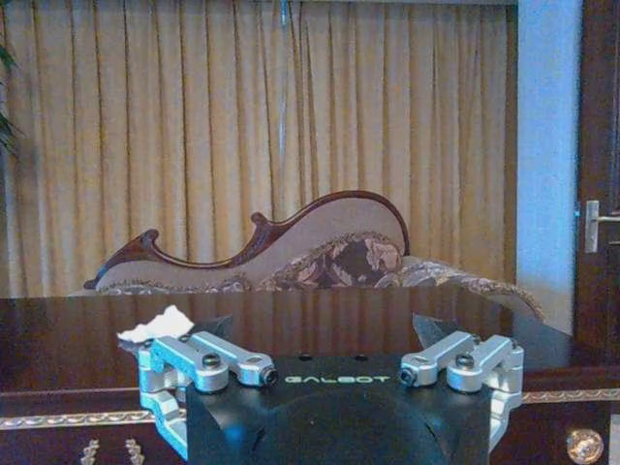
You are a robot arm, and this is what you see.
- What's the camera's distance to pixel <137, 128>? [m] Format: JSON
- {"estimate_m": 2.43}
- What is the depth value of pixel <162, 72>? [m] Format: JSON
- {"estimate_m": 2.42}
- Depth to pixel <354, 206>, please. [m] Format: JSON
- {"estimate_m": 2.02}
